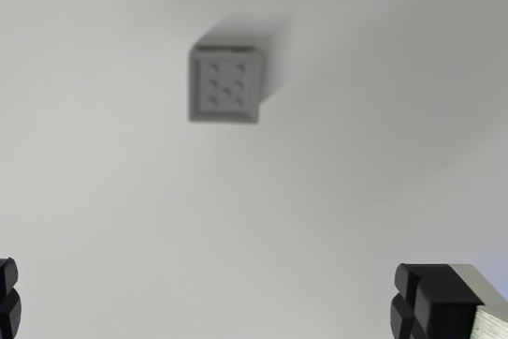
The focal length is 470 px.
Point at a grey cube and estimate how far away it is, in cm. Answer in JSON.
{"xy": [225, 74], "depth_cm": 35.7}
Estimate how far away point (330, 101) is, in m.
0.410
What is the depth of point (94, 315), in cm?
47.7
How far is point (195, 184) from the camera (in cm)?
43.4
